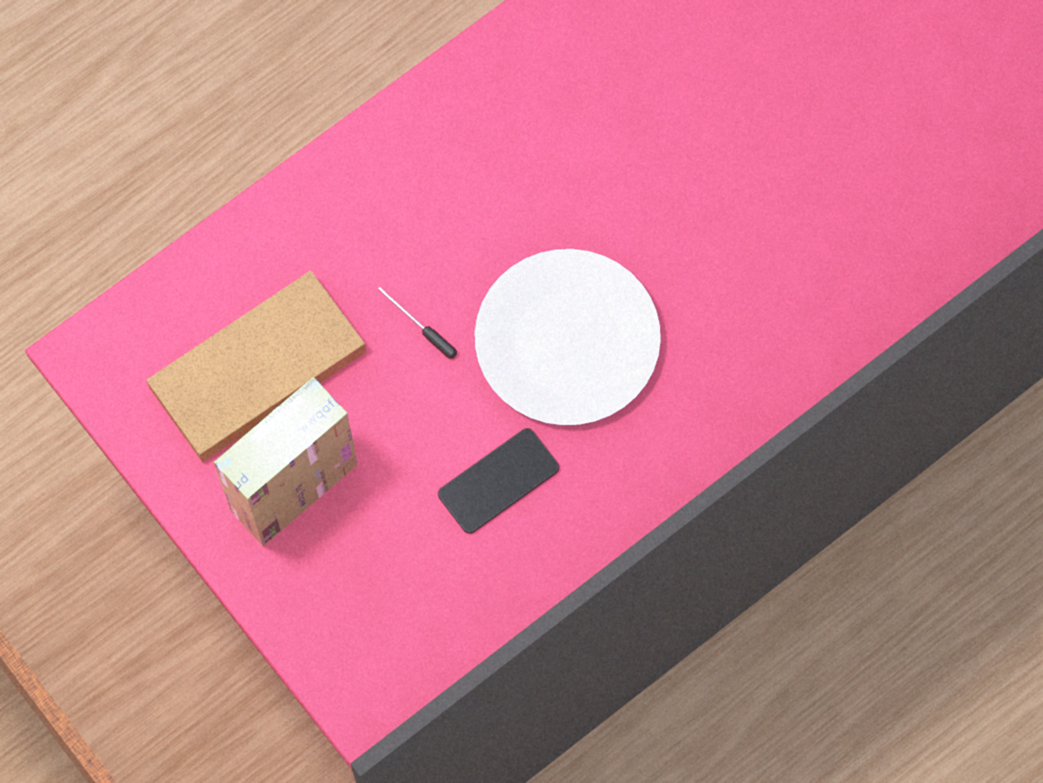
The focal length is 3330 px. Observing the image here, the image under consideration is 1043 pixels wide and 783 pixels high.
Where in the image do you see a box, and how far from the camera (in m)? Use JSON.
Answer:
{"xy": [287, 461], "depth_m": 4.054}

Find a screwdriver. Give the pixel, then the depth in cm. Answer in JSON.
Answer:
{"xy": [428, 332], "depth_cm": 432.1}

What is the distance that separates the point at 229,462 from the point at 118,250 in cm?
110.0

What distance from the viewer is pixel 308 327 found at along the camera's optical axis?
14.114 feet

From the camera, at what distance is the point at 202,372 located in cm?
428.5

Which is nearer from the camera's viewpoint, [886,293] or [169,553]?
[886,293]

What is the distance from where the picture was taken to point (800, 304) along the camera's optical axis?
434.3 centimetres

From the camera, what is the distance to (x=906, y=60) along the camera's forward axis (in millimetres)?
4447

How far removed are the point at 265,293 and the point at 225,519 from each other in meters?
0.310

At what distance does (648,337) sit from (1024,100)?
607mm

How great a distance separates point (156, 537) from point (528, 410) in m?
0.880

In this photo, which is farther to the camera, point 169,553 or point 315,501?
point 169,553

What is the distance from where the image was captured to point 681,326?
170.70 inches

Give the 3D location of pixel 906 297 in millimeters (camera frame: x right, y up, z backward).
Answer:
(502, 123, -4345)

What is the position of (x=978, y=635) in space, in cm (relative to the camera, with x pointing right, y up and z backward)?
(67.0, -35.8, -488.0)

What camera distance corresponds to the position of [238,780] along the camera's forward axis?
190.04 inches

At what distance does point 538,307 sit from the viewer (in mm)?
4342

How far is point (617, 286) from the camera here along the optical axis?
4338 millimetres

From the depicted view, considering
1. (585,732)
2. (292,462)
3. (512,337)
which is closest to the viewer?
(292,462)
